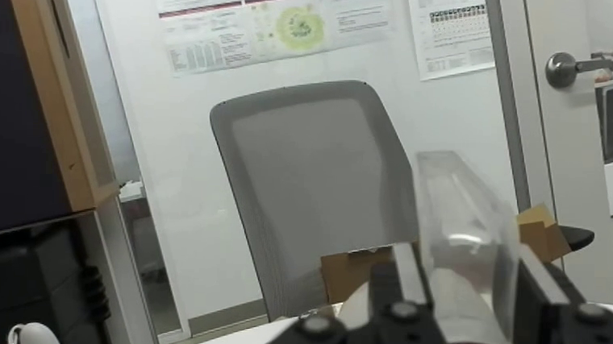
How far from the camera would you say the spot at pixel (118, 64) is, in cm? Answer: approx. 210.2 cm
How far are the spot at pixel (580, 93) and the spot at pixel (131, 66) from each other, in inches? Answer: approx. 57.0 in
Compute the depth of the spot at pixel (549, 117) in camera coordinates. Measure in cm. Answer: approx. 158.9 cm
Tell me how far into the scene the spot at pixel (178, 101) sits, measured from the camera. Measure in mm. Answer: approx. 2150 mm
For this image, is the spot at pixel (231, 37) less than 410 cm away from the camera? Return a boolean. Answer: true
